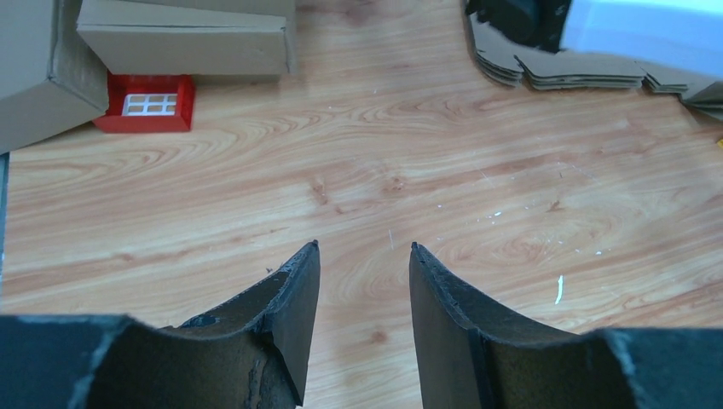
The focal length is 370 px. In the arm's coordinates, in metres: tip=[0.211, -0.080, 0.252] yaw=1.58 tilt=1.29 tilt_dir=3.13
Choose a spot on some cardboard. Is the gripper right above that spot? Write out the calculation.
Cardboard: at (149, 38)
Going straight down, the gripper lands at: (347, 318)
Gap right in the picture ≈ -0.194 m
Gap up in the picture ≈ 0.234 m
Picture right, in the arm's axes = (cos(yaw), sin(yaw)) = (cos(1.58), sin(1.58)) = (-0.009, 1.000)
Picture up, in the arm's axes = (-sin(yaw), cos(yaw)) = (-1.000, -0.009)
Move = gap right × picture right + gap up × picture up = -0.194 × (-0.009, 1.000) + 0.234 × (-1.000, -0.009) = (-0.232, -0.196) m
New position = tip + move = (0.211, -0.080) + (-0.232, -0.196) = (-0.021, -0.276) m
Length of the move = √((-0.232)² + (-0.196)²) = 0.304 m
Lined up (within 0.02 m)? 0.304 ≥ 0.02, so no
